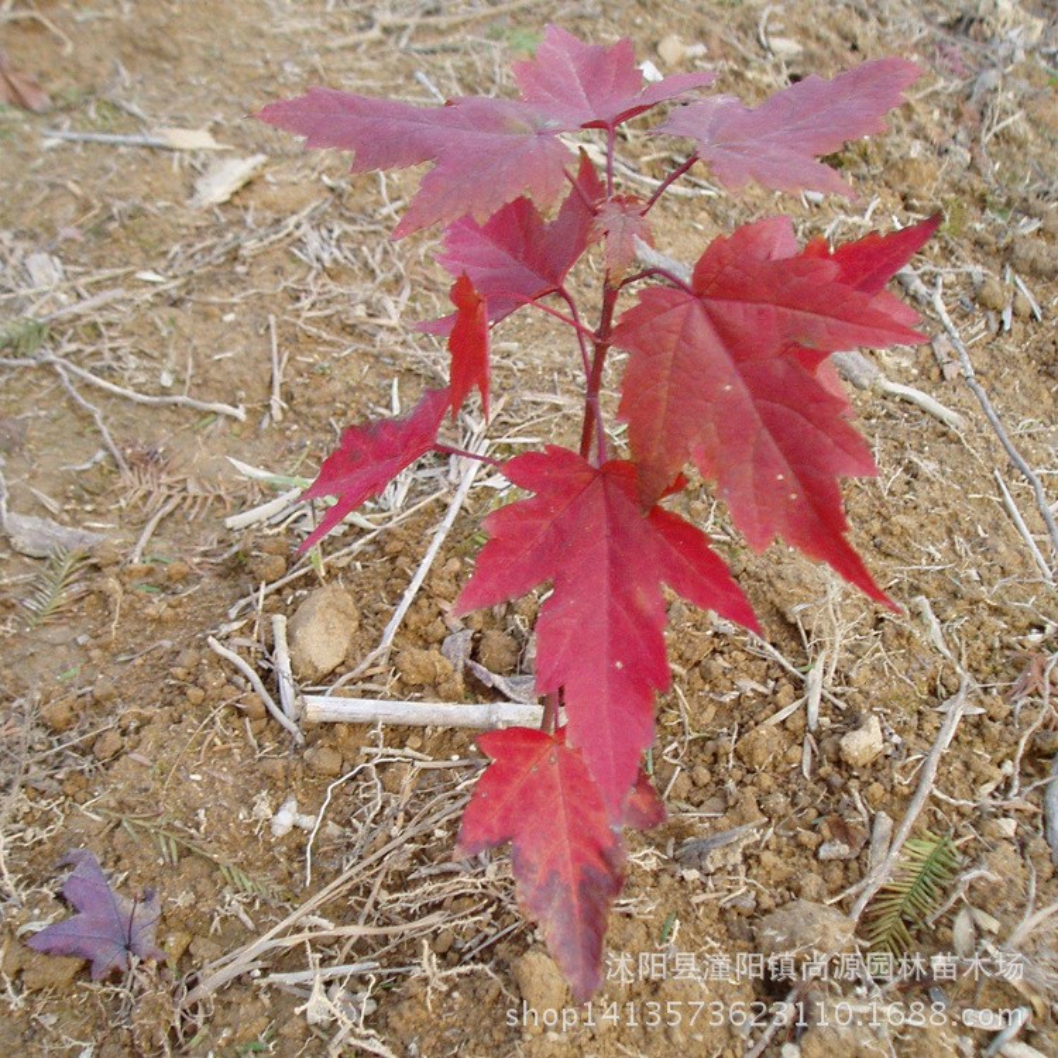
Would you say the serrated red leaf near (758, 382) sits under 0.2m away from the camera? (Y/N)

N.

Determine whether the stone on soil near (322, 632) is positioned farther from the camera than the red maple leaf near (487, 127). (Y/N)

Y.

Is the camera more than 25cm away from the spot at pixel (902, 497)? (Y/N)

Y.

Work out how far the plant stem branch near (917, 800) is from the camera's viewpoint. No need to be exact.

It's 40cm away.

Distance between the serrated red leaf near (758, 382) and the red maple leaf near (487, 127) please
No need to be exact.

roughly 9cm

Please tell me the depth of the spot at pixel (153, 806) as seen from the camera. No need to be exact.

Approximately 41cm.

